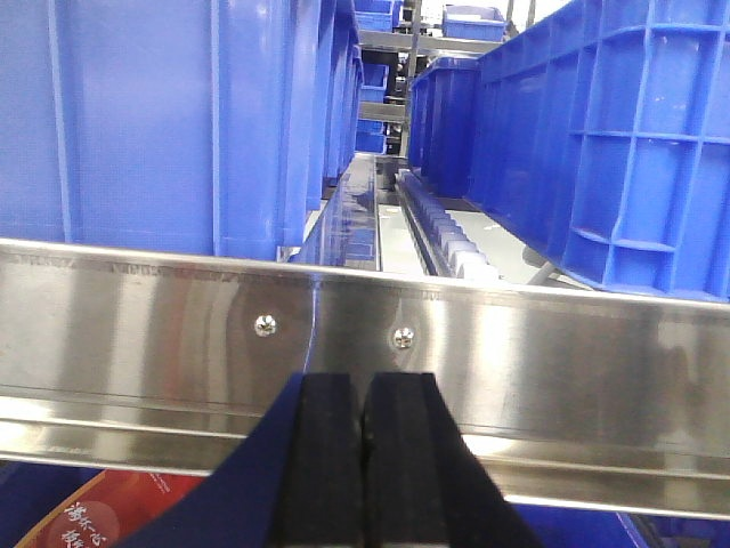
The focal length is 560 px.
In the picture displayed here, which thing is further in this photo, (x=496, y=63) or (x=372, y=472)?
(x=496, y=63)

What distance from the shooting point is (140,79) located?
0.773 feet

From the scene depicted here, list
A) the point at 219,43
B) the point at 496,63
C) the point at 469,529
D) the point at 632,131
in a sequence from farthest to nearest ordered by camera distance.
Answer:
the point at 496,63
the point at 632,131
the point at 219,43
the point at 469,529

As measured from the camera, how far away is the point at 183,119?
239mm

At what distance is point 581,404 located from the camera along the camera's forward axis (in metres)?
0.249

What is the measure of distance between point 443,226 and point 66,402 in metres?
0.334

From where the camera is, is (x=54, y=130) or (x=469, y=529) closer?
(x=469, y=529)

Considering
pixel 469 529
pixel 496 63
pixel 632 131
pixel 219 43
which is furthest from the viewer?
pixel 496 63

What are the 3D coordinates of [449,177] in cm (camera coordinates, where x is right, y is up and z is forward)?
(13.4, 9.6, 75.6)

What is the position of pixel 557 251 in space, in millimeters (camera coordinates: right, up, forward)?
(117, -1, 321)

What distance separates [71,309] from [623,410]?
246mm

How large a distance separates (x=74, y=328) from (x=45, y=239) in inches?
1.62

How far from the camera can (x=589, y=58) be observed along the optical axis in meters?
0.319

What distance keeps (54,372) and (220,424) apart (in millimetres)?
76

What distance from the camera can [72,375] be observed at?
0.251 m

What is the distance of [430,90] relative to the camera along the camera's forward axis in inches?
25.79

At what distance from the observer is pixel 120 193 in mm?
244

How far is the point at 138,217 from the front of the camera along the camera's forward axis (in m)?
0.244

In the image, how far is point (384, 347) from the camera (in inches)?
9.57

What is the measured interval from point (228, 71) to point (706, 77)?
215 millimetres

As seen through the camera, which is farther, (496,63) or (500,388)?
(496,63)

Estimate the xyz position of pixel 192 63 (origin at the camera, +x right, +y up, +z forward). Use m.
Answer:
(-0.064, 0.076, 0.234)

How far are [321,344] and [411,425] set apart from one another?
156 mm
